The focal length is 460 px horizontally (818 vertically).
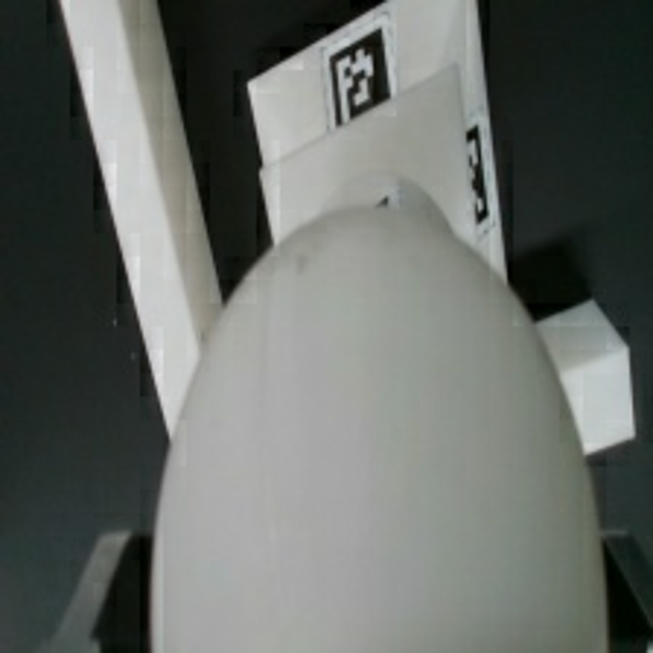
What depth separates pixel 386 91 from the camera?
17.0 centimetres

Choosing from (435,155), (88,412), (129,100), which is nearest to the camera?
(435,155)

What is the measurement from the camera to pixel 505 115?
0.179m

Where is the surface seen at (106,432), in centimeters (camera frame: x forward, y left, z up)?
(22.8, 11.1, -3.1)

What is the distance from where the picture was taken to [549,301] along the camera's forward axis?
0.625 ft

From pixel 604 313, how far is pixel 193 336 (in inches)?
6.52

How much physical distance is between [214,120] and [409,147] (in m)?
0.098

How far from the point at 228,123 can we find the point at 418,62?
0.256ft

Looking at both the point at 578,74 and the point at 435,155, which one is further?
the point at 578,74

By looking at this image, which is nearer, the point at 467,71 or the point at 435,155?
the point at 435,155

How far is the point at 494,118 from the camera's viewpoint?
0.588 ft

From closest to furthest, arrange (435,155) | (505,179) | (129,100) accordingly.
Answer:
1. (435,155)
2. (129,100)
3. (505,179)

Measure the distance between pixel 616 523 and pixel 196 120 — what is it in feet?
0.684

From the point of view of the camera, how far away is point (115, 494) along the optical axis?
234 millimetres

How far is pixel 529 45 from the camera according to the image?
173 millimetres

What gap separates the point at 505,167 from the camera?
0.183 m

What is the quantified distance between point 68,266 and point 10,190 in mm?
31

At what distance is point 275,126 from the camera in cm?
18.1

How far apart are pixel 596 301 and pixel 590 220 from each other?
0.065 feet

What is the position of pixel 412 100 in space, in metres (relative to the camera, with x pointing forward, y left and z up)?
(0.124, -0.022, 0.033)

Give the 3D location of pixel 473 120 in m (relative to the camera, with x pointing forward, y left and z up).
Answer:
(0.173, -0.053, 0.042)

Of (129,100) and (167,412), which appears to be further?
(167,412)

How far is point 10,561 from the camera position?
0.250 m
